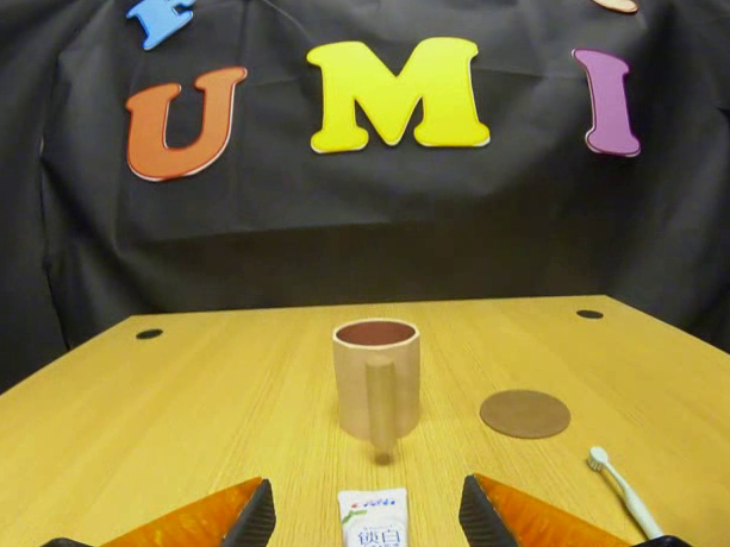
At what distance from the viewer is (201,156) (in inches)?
26.43

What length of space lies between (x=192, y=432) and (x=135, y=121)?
0.734 metres

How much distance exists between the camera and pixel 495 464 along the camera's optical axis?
0.744ft

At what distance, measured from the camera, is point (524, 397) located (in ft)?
1.034

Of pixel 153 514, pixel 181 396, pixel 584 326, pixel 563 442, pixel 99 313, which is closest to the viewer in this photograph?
pixel 153 514

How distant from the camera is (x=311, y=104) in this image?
0.652 meters

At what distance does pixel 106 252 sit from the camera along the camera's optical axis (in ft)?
2.253

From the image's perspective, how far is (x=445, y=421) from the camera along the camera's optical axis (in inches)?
11.43

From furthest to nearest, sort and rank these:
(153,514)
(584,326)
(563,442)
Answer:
(584,326)
(563,442)
(153,514)

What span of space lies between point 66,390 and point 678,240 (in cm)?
109.3

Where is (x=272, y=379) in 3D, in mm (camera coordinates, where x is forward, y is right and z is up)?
(384, -101, -127)

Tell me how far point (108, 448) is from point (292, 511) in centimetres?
18.9

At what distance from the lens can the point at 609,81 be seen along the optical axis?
564 millimetres

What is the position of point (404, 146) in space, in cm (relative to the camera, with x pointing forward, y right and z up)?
(65.2, 6.9, 26.2)

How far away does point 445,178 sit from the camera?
65.3cm

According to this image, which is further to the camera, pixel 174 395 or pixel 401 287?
pixel 401 287

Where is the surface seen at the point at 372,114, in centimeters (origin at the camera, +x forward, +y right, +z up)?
(64.4, 1.2, 33.4)

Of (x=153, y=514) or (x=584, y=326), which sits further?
(x=584, y=326)

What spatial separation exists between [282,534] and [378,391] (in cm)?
12.4

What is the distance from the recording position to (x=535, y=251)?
67.6 centimetres

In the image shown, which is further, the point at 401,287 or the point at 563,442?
the point at 401,287

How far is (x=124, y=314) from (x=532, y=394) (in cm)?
80.3

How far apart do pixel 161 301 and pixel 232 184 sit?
12.08 inches
